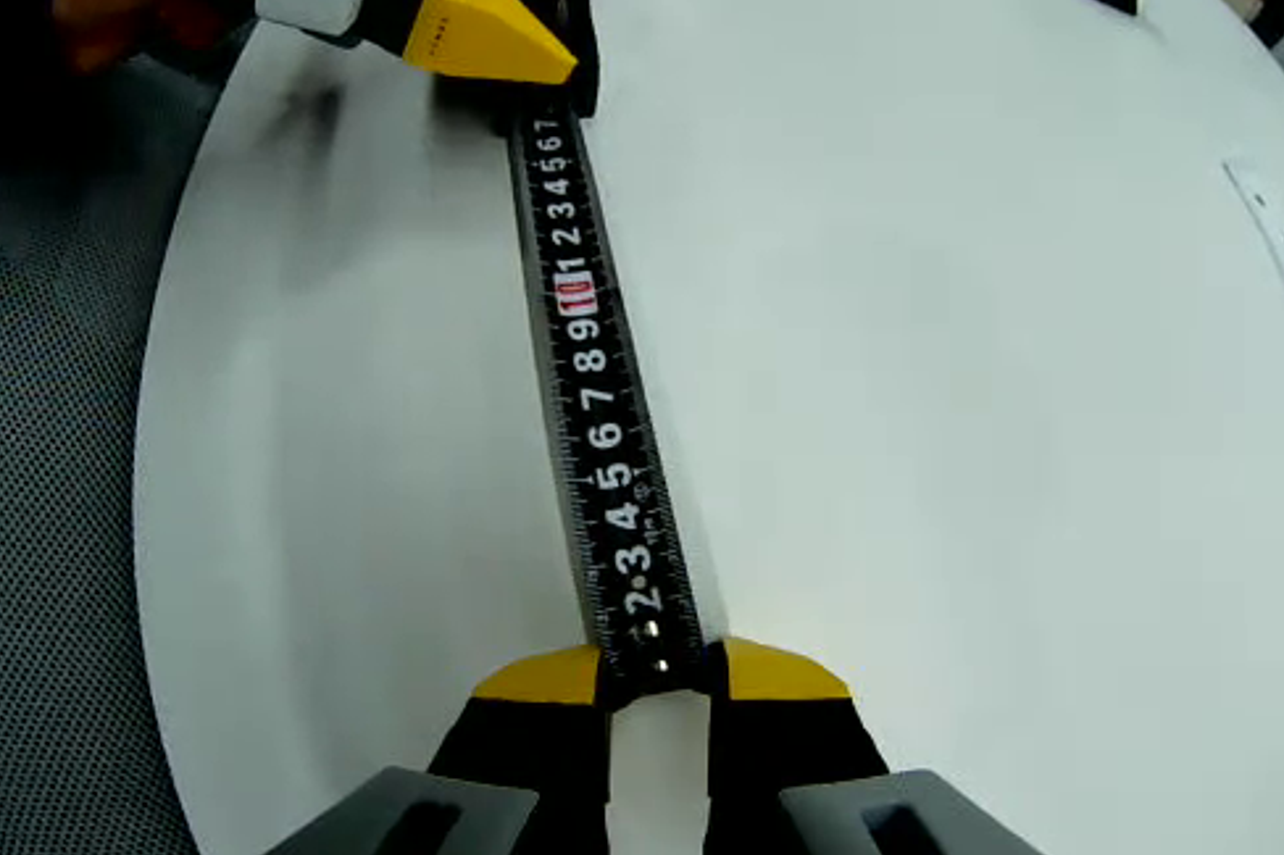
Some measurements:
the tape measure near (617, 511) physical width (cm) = 2.2
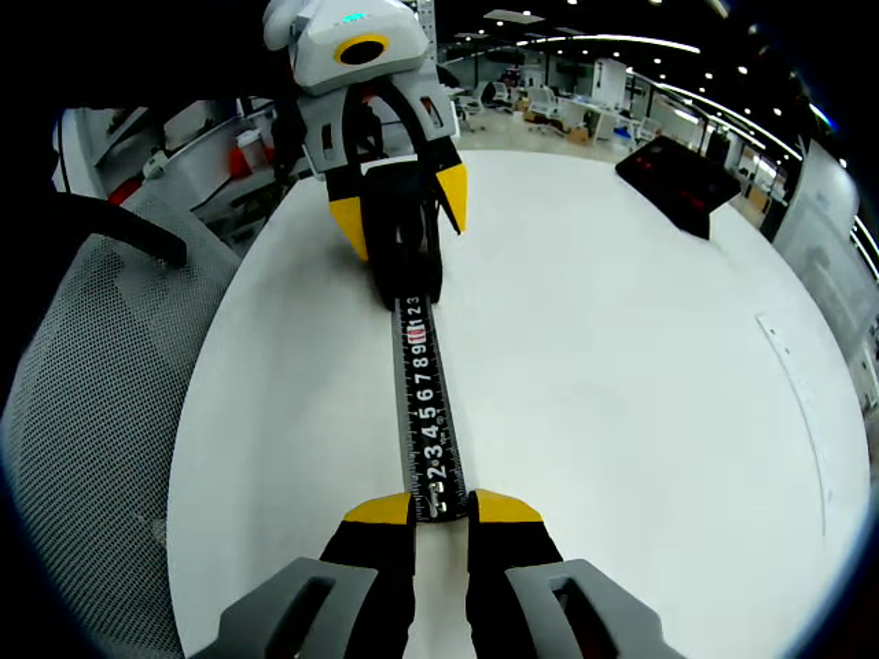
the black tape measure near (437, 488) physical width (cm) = 2.3
